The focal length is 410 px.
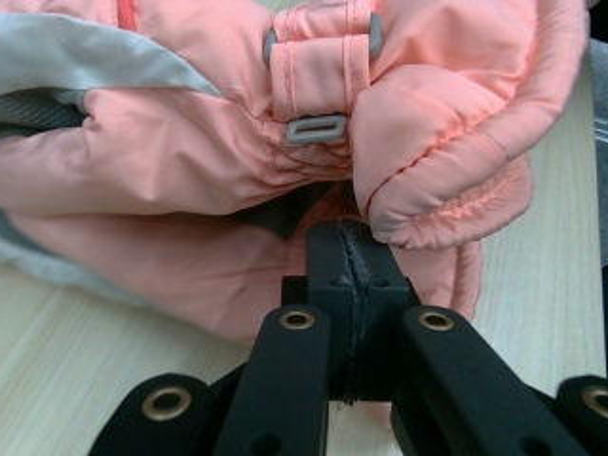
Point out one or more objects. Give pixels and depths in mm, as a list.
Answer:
- gloves (187, 162): 128 mm

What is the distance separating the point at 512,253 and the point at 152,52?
0.179 m

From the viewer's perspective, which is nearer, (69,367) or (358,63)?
(358,63)

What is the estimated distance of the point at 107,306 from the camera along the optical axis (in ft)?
0.552

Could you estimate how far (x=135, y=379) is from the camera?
6.10 inches

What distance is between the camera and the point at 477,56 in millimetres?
94

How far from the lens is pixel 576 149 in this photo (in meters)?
0.239

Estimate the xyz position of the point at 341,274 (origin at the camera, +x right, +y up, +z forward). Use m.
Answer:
(0.007, -0.009, 0.082)

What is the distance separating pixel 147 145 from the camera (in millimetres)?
113

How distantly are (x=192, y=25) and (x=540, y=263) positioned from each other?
18.4 centimetres

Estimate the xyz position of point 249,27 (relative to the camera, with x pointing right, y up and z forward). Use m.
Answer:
(-0.014, 0.052, 0.105)

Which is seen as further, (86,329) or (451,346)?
(86,329)

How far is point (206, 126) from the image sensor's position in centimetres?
10.9

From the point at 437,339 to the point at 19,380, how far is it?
0.516 ft

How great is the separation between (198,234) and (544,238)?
6.60 inches

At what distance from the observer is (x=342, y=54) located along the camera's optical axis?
95mm

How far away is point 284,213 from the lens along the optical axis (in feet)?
0.565

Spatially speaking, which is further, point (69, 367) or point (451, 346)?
point (69, 367)
